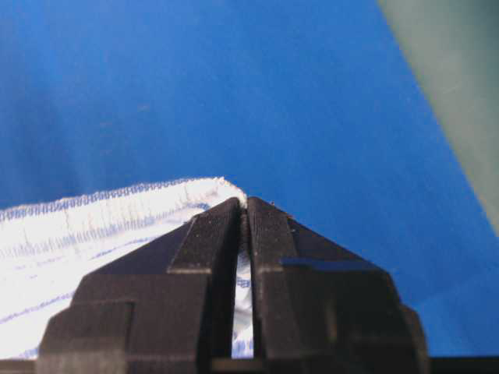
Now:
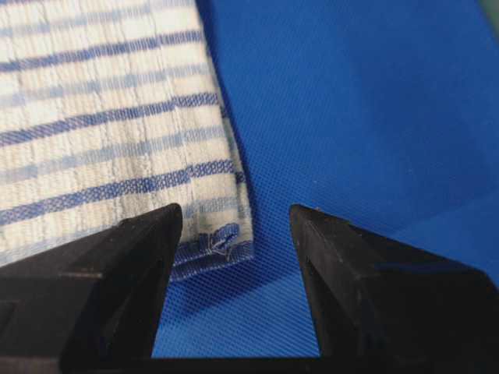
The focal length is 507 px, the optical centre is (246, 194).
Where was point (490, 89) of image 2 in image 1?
[453, 198]
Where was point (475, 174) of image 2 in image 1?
[443, 266]
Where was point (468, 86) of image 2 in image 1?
[435, 196]
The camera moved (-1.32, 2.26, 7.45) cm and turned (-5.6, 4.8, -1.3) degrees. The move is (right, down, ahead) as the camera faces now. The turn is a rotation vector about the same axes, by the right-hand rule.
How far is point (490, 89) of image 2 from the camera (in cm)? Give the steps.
In image 1: (453, 198)
Lens distortion: small
With the camera's turn undone = (453, 198) rotated by (5.6, -4.8, 1.3) degrees = (406, 153)
Disparity in x = 406 - 490 = -84 px
Pixels from centre = 406 - 246 = 160 px
Depth = (focal length · move right - pixels from centre · move ahead) / disparity = (507 · (-1.32) - 160 · 7.45) / (-84) = (-669.24 - 1192) / (-84) = -1861.24 / (-84) = 22.2 cm
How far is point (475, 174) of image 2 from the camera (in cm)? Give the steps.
In image 1: (443, 266)
Lens distortion: small
With the camera's turn undone = (443, 266) rotated by (5.6, -4.8, 1.3) degrees = (393, 218)
Disparity in x = 393 - 475 = -82 px
Pixels from centre = 393 - 246 = 147 px
Depth = (focal length · move right - pixels from centre · move ahead) / disparity = (507 · (-1.32) - 147 · 7.45) / (-82) = (-669.24 - 1095.15) / (-82) = -1764.39 / (-82) = 21.5 cm
